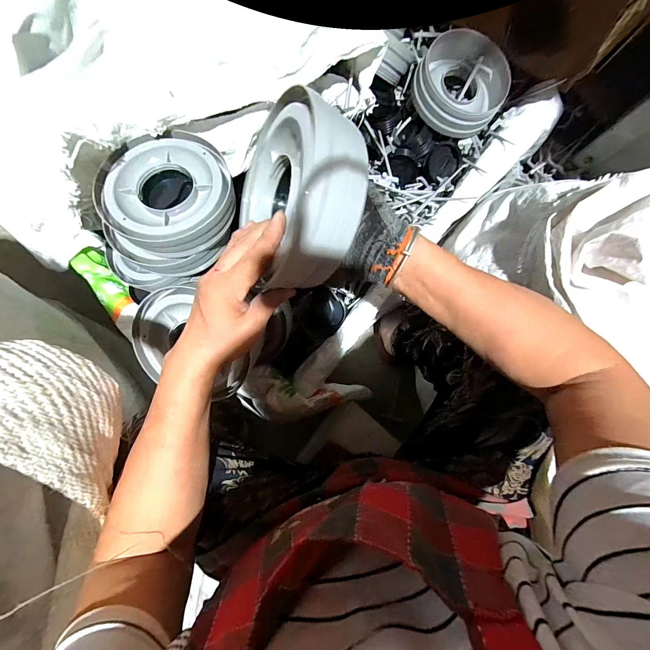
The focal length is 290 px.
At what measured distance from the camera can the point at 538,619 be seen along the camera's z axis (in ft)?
0.47

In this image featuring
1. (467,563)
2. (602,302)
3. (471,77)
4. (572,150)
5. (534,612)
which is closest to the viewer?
(534,612)

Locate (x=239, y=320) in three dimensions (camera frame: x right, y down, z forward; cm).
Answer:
(-7.3, -0.4, 24.7)

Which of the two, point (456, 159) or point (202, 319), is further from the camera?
point (456, 159)

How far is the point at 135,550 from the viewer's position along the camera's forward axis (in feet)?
0.82

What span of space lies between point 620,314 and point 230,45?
58.5cm

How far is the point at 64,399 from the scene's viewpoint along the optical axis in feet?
0.63

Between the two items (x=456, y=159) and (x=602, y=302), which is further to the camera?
(x=456, y=159)

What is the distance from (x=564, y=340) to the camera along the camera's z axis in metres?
0.24

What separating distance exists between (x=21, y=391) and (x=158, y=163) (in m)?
0.32

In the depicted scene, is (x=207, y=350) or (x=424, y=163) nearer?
(x=207, y=350)

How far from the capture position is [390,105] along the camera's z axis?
562 millimetres

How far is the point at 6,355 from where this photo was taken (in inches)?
6.94

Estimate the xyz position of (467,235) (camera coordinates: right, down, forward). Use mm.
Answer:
(251, -157, 511)

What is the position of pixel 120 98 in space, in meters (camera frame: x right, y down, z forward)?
(-0.248, -0.275, 0.353)

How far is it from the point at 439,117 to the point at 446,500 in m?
0.61

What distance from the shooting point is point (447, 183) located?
0.52 m

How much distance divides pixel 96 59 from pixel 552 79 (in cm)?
69.8

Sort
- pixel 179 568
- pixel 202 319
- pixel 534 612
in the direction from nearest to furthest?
pixel 534 612
pixel 202 319
pixel 179 568

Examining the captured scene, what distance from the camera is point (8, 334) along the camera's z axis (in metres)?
0.39

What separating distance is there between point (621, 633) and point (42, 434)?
310 mm

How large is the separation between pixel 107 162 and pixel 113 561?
43.0cm

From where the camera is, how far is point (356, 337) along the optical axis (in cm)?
52.4
